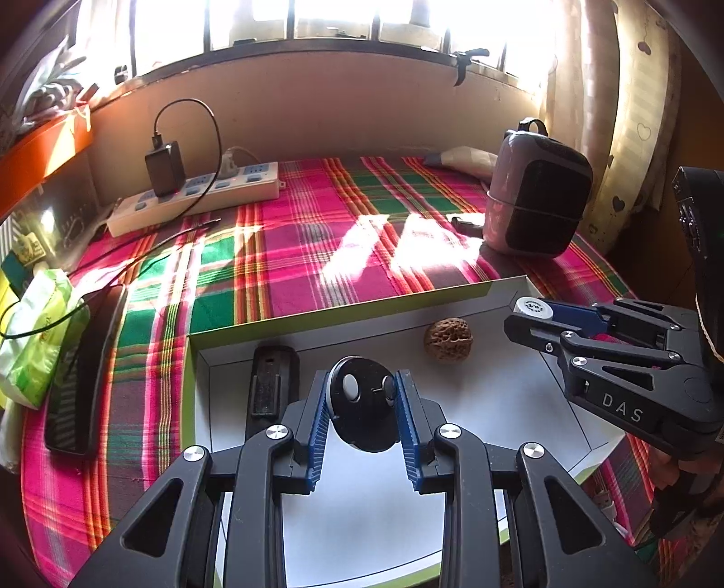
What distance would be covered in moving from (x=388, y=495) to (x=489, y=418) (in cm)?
7.8

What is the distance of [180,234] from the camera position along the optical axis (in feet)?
0.784

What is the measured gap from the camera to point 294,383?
0.486 ft

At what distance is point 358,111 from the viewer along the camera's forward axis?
394 millimetres

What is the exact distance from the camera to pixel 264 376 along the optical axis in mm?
140

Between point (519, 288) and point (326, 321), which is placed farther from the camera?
point (519, 288)

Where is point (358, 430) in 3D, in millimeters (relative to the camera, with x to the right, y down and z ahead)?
(-1, 48, 101)

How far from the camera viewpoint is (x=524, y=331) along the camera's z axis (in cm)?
14.6

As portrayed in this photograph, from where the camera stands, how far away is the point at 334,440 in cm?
14.0

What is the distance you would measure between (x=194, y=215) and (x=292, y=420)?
1.032 feet

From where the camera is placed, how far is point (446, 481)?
0.064 m

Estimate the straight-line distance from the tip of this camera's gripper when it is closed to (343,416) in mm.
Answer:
32

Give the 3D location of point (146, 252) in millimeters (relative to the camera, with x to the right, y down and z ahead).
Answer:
(-241, -62, 241)

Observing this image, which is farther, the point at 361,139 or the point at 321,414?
the point at 361,139

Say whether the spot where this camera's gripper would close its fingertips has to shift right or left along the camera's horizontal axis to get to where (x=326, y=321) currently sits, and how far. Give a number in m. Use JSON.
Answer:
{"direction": "left", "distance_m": 0.020}

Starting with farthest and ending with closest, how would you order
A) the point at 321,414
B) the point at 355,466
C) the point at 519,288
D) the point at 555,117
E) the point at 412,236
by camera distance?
the point at 555,117 > the point at 412,236 > the point at 519,288 > the point at 355,466 > the point at 321,414

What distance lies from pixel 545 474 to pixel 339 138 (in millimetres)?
511

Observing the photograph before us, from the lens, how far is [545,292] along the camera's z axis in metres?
0.234

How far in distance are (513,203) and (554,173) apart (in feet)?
0.175

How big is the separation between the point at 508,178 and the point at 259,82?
396mm

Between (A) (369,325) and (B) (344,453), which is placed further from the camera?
(A) (369,325)

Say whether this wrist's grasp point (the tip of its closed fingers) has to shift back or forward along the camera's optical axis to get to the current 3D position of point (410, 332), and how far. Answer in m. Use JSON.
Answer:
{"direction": "forward", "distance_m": 0.059}

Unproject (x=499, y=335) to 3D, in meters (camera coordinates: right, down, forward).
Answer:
(0.105, 0.021, 0.194)

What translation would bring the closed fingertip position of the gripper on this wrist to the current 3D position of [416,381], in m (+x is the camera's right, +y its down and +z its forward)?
(0.035, 0.012, 0.036)

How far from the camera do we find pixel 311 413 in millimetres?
88

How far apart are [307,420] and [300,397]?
0.075m

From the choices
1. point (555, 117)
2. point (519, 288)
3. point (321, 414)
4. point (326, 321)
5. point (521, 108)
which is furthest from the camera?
point (521, 108)
